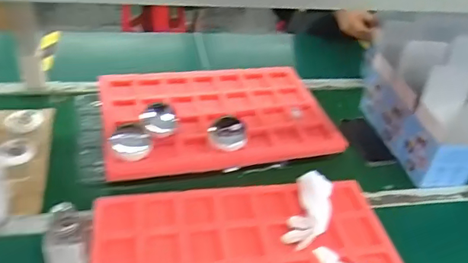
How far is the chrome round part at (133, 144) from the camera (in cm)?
87.8
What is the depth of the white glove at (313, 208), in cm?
78.4
